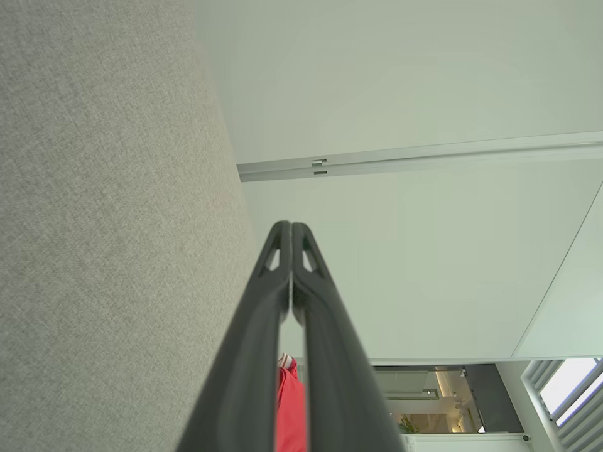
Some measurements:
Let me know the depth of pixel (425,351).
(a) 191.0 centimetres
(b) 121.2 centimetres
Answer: (b) 121.2 centimetres
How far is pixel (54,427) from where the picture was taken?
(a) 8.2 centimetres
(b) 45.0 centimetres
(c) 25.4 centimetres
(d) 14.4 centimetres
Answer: (d) 14.4 centimetres
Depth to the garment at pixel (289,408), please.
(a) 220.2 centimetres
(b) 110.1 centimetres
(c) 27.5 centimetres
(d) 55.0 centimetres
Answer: (d) 55.0 centimetres
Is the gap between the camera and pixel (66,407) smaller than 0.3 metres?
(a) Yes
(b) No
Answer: (a) Yes
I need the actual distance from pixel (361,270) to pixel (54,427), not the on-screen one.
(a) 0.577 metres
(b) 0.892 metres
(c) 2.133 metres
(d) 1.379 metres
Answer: (b) 0.892 metres
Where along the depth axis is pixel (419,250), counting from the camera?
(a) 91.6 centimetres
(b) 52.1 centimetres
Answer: (a) 91.6 centimetres
